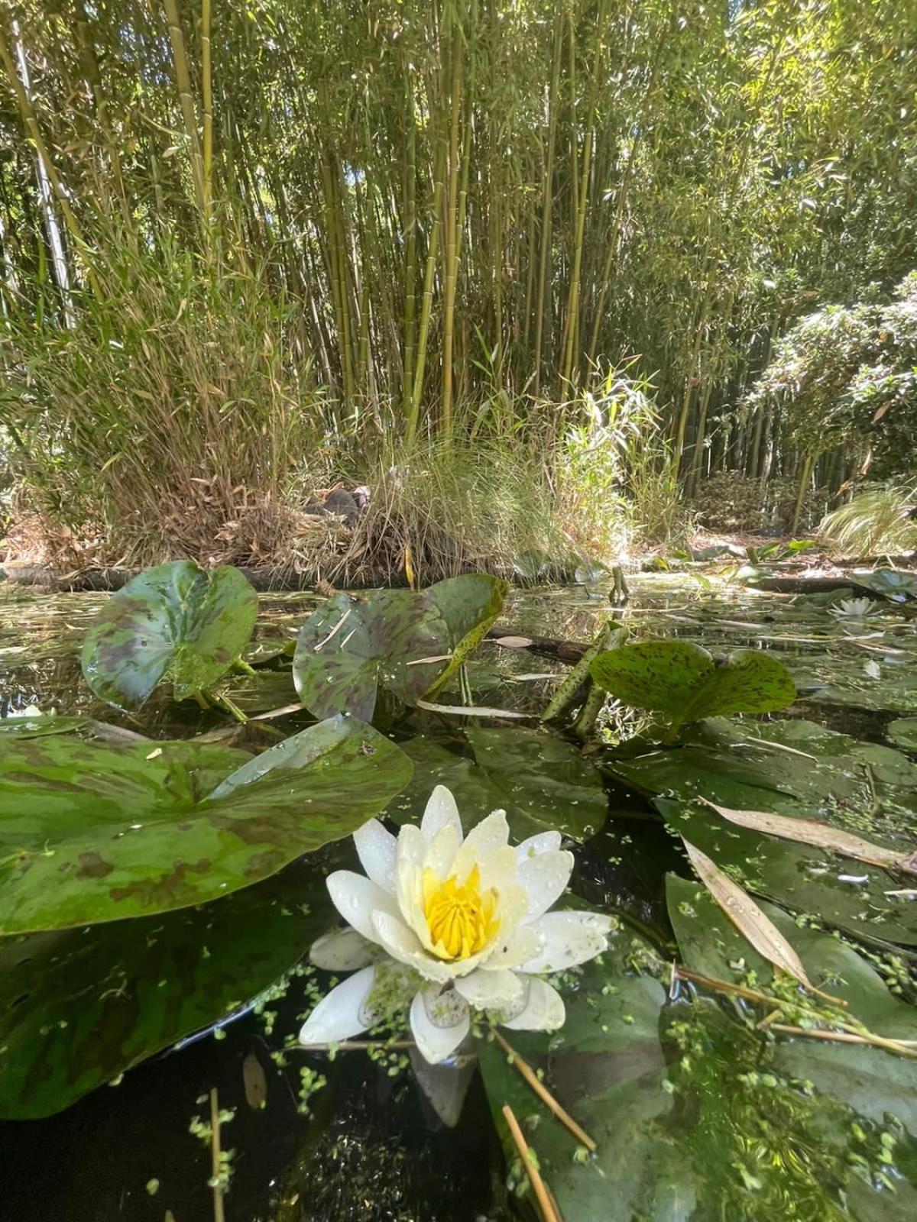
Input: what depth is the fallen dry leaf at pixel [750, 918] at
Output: It's roughly 31 centimeters from the lens.
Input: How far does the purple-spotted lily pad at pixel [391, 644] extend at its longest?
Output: Probably 17 centimeters.
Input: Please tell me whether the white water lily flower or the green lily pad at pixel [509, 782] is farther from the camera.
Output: The green lily pad, it's more distant.
